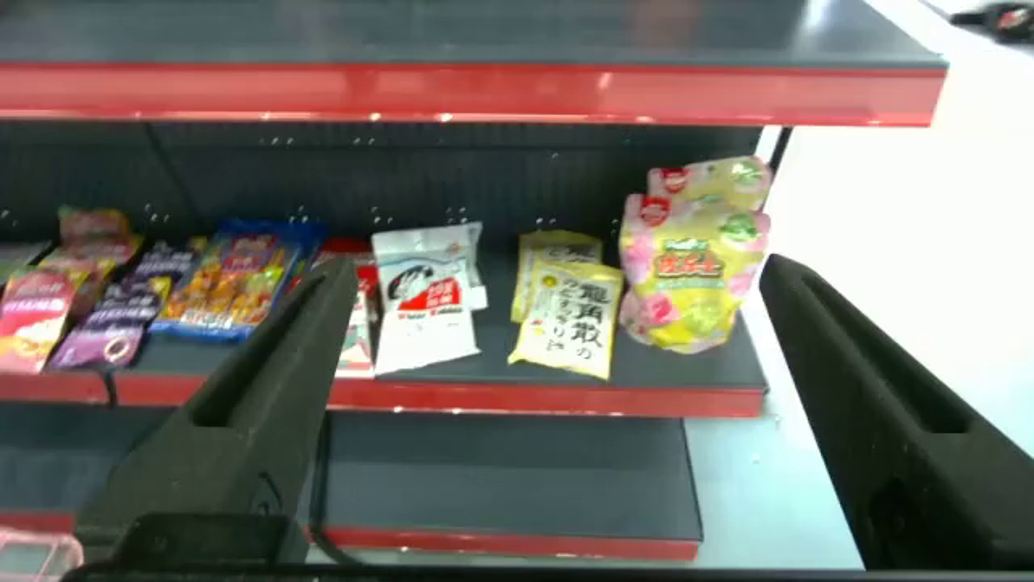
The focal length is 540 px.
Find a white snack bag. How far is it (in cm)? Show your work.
Pixel: (425, 261)
Edges: (383, 300), (475, 298)
Span in the image = sqrt((475 - 383)^2 + (300 - 298)^2) = 92 px
Real span ≈ 12.9 cm
Depth = focal length * real span / span in the image = 540 * 12.9 / 92 = 75.7 cm
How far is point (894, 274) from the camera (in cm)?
154.1
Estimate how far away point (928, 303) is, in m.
1.48
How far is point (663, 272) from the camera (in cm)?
68.0
